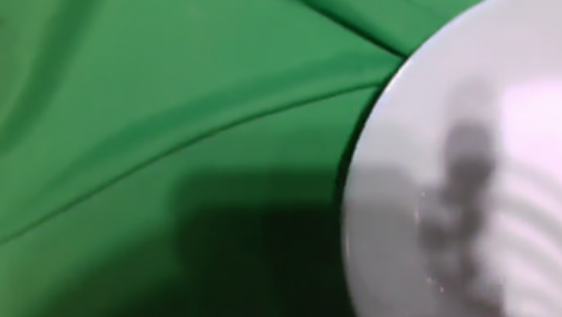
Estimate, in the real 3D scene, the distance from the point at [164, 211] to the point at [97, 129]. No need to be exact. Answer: The distance is about 4 cm.
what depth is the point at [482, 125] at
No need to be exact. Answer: Maybe 32 cm.
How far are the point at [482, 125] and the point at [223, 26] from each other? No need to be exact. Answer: Looks like 12 cm.
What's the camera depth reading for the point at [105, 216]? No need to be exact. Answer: Maybe 32 cm.
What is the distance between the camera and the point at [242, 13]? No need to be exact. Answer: Estimated at 31 cm.
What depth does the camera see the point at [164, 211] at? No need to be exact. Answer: The point at [164, 211] sits about 32 cm away.
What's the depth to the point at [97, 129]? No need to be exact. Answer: It's 31 cm away.
